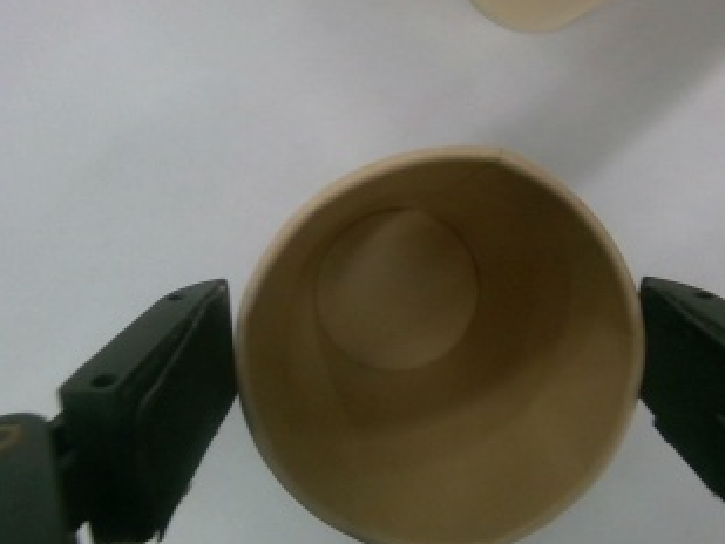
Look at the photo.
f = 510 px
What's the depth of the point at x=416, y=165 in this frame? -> 7.5 cm.
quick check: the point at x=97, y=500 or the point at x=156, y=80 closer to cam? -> The point at x=97, y=500.
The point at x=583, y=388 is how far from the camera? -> 9.1 cm.
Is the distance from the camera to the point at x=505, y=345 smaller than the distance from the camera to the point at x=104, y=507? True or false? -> False.
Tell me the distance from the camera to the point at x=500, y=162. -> 7.3 cm.
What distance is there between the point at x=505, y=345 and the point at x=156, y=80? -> 12.8 cm.
